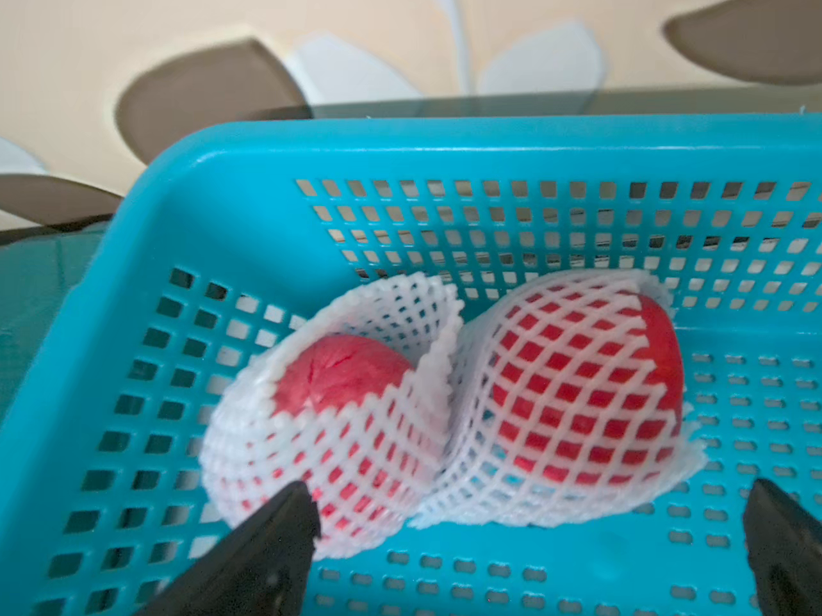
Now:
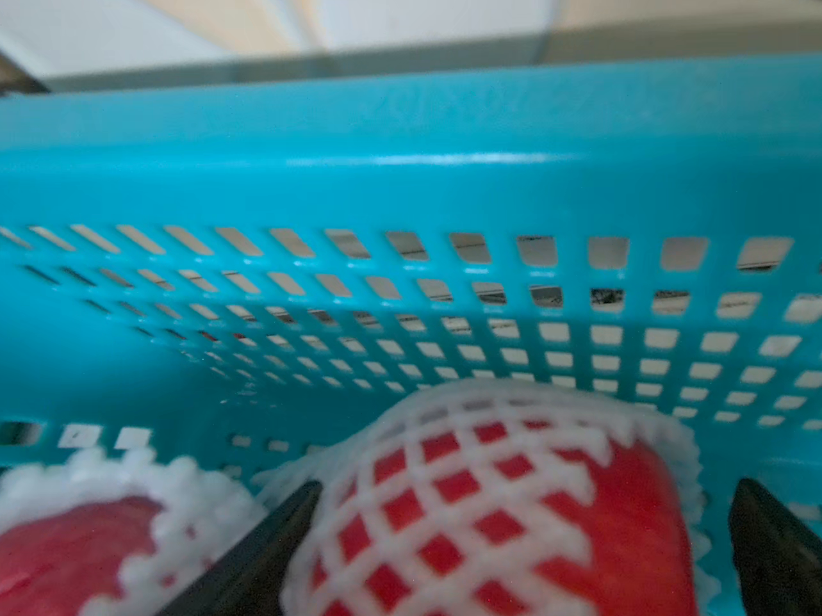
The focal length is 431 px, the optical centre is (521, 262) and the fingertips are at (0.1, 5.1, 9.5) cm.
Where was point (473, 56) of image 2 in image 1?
[554, 101]
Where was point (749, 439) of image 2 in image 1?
[702, 317]
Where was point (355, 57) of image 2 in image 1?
[490, 99]
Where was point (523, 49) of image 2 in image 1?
[581, 97]
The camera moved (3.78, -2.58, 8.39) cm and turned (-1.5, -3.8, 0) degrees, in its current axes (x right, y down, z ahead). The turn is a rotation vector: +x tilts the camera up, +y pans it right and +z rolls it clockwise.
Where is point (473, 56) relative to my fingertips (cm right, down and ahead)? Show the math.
Match in image 1: (554, 101)
Lens distortion: small
With the camera's turn undone = (554, 101) rotated by (1.5, 3.8, 0) degrees = (583, 87)
Shift in x = 583 - 473 = 110 px
Pixels from centre = 583 - 521 = 62 px
Depth = (focal length * move right - pixels from centre * move ahead) / shift = (431 * 3.78 - 62 * 8.39) / 110 = (1629.18 - 520.18) / 110 = 1109 / 110 = 10.1 cm
Right of the camera ≈ -1.1 cm
Down from the camera ≈ -4.5 cm
From the fingertips = (right, down, depth) - fingertips = (-1.1, -4.5, 10.1) - (0.1, 5.1, 9.5) = (-1.2, -9.6, 0.6) cm
Would closing now pinch that exact spot? no
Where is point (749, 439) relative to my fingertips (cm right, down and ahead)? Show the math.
Match in image 1: (702, 317)
Lens distortion: small
With the camera's turn undone = (702, 317) rotated by (1.5, 3.8, 0) degrees = (736, 307)
Shift in y = 307 - 439 = -132 px
Pixels from centre = 307 - 262 = 45 px
Depth = (focal length * move down - pixels from centre * move ahead) / shift = (431 * (-2.58) - 45 * 8.39) / (-132) = (-1111.98 - 377.55) / (-132) = -1489.53 / (-132) = 11.3 cm
Right of the camera ≈ 6.0 cm
Down from the camera ≈ 4.3 cm
From the fingertips = (right, down, depth) - fingertips = (6.0, 4.3, 11.3) - (0.1, 5.1, 9.5) = (5.9, -0.8, 1.8) cm
Would closing now pinch that exact spot? no
